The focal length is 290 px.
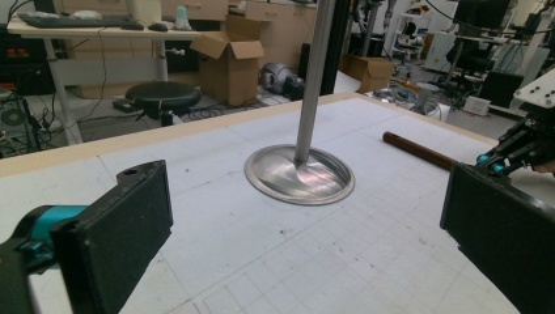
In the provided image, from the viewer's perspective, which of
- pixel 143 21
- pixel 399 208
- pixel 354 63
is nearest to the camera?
pixel 399 208

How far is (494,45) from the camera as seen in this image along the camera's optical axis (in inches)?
131.73

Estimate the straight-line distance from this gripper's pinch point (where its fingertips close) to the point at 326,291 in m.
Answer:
0.163

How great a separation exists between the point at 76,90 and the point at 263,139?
2.127 m

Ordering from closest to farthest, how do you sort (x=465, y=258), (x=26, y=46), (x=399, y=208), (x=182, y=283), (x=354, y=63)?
(x=182, y=283) → (x=465, y=258) → (x=399, y=208) → (x=26, y=46) → (x=354, y=63)

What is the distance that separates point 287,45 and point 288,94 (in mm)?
796

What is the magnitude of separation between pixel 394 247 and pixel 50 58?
1967 mm

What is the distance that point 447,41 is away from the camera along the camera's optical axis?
3682 millimetres

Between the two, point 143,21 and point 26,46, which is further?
point 26,46

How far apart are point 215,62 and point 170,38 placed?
858 mm

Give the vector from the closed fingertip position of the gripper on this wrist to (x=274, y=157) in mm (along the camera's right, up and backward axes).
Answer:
(-15, 7, -298)

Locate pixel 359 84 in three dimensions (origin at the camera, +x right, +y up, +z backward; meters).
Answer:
(0.791, 0.707, -2.755)

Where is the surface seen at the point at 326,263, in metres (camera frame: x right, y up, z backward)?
(0.045, -0.098, -0.260)

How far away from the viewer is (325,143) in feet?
1.591

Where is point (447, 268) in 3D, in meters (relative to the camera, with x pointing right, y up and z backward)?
(0.161, -0.106, -0.268)

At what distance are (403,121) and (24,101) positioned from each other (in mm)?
1640

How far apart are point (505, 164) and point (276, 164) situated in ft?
1.114

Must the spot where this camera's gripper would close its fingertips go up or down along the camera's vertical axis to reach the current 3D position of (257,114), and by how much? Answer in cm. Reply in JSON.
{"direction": "up", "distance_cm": 9.4}

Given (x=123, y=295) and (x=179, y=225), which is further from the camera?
(x=179, y=225)

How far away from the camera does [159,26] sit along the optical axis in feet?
4.879

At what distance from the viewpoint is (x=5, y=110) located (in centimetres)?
130.6

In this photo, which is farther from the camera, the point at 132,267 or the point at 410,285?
the point at 410,285

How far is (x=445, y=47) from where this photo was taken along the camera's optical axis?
3.715 meters

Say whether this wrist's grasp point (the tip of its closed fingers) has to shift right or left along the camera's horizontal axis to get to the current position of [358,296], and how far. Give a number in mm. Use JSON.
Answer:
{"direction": "right", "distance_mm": 57}

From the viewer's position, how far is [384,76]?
289.1 cm

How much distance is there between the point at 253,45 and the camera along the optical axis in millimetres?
2244

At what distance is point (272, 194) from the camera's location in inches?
13.36
